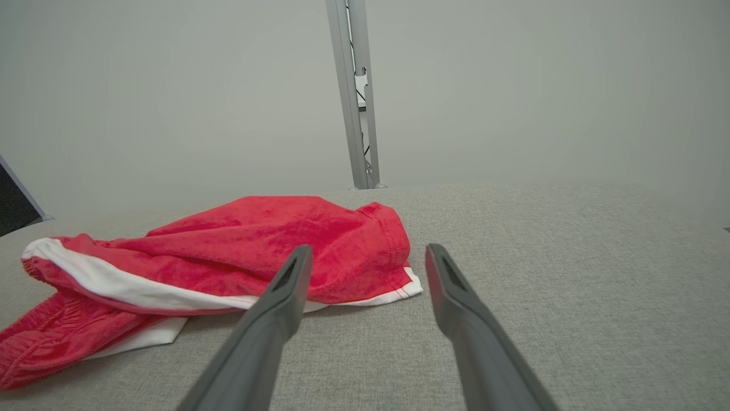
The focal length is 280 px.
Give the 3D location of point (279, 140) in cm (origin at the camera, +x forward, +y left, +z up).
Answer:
(66.5, 19.9, 20.6)

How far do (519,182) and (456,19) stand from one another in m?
0.358

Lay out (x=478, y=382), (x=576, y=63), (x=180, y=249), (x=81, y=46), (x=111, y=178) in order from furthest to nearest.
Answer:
(x=111, y=178), (x=81, y=46), (x=576, y=63), (x=180, y=249), (x=478, y=382)

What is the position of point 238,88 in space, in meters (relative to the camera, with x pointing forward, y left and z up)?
(0.608, 0.274, 0.304)

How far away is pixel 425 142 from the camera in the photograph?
64.8cm

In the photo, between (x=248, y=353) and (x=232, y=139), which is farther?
(x=232, y=139)

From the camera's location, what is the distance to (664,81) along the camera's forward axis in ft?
1.724

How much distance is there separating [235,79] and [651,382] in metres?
0.746

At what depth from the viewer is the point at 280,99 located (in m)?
0.615

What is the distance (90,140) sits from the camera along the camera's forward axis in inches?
27.24

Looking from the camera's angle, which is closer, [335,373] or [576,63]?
[335,373]

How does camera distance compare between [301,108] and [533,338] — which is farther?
[301,108]

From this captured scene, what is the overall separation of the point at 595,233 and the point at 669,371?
144 mm

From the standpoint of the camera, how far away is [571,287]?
0.208 meters

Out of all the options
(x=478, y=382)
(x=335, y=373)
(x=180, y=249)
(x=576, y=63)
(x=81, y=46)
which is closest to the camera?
(x=478, y=382)

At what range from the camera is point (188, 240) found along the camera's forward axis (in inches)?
7.81

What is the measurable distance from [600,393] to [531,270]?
98 mm

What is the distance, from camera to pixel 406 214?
32.3 cm

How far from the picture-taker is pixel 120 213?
44.4cm

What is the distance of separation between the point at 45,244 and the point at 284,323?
0.239 metres

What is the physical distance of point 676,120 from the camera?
560 mm

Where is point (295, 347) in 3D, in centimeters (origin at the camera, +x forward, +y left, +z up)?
(18.5, 4.5, -7.9)

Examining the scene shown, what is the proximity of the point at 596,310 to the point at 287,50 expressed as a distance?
64.2 centimetres
